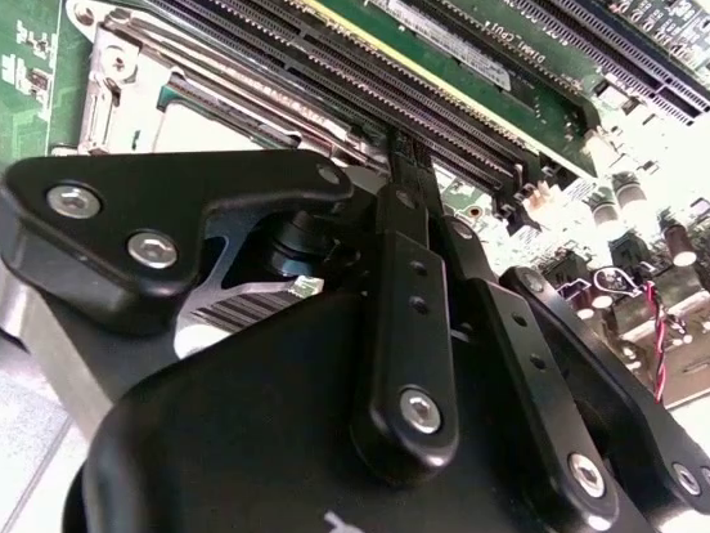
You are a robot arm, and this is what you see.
Relative to the camera, the surface at (575,401) is deeper than the surface at (374,524) by 0.049 meters.
Along the camera's viewing axis, the surface at (185,175) is 0.094 meters out.
The offset in depth of the surface at (49,471) relative to the surface at (162,303) is 0.105 meters.
From where the picture was taken, the surface at (440,395) is about 0.073 meters away.
From where the picture was taken, the surface at (516,161) is about 0.146 meters away.
The segment joining the surface at (516,161) and the surface at (374,524) has a length of 0.114 meters.
The estimated distance from the surface at (440,395) to the surface at (162,303) is 0.042 meters.
